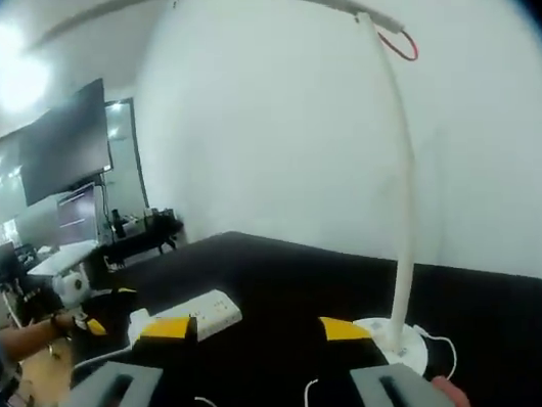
Tell me which of the surface at (290, 297) and the surface at (149, 138) is more distant from the lens. It would be the surface at (149, 138).
Tell me which of the surface at (156, 48) and the surface at (208, 60) is more distant from the lens. It would be the surface at (156, 48).
Tell me which of the surface at (352, 366) and the surface at (386, 267) is more distant from the lens. It would be the surface at (386, 267).
If I drew a straight line from the surface at (346, 124) to the surface at (156, 48), how long would it be? It's about 70.3 inches.
Give the 3D distance separating the surface at (290, 297) and the surface at (386, 267). That's roughly 8.9 inches.
Find out if the surface at (346, 124) is farther than 10 inches from the camera
Reply YES or NO. YES
Between the surface at (352, 366) and the surface at (208, 60), what's the distance? About 42.6 inches.
